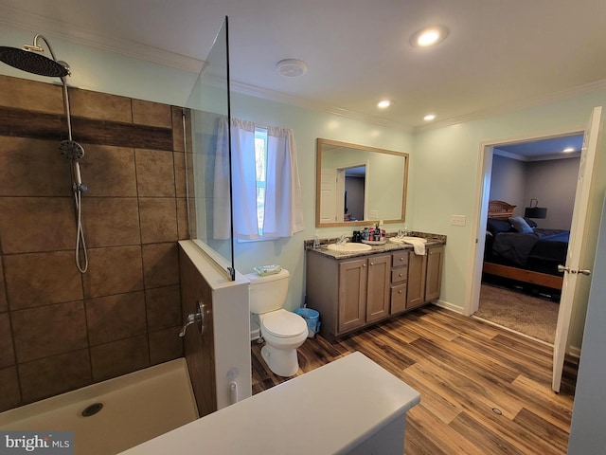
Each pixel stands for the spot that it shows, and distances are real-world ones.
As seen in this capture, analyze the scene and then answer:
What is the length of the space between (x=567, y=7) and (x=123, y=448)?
3.35 meters

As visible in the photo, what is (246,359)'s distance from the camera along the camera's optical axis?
3.78 ft

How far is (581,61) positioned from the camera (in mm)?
1754

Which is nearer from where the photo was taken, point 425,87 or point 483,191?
point 425,87

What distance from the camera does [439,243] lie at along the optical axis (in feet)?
10.3

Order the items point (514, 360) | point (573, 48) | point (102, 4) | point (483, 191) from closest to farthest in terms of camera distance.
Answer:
point (102, 4) < point (573, 48) < point (514, 360) < point (483, 191)

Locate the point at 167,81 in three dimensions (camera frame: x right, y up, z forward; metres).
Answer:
(-0.99, 1.07, 1.84)

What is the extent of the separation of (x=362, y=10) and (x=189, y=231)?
1.80 meters

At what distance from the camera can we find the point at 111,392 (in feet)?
5.76

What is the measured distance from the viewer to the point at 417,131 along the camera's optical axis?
343 centimetres

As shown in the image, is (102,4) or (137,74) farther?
(137,74)

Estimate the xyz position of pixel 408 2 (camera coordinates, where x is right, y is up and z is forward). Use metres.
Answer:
(0.54, 1.14, 1.28)

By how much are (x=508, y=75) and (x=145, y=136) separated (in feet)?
9.15

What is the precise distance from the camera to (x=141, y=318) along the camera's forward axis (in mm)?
1861

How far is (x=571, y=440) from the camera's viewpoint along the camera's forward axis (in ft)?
3.88

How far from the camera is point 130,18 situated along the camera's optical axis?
1430 mm

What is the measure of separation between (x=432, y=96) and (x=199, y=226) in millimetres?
2383

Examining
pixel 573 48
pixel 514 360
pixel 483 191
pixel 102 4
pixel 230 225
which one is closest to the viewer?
pixel 230 225

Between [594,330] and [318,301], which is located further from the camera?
[318,301]

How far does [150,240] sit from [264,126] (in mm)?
1361

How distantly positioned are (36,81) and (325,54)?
1.75 m

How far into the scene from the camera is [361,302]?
2.52 m

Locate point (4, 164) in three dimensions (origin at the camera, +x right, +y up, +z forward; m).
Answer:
(-1.68, 0.35, 1.42)
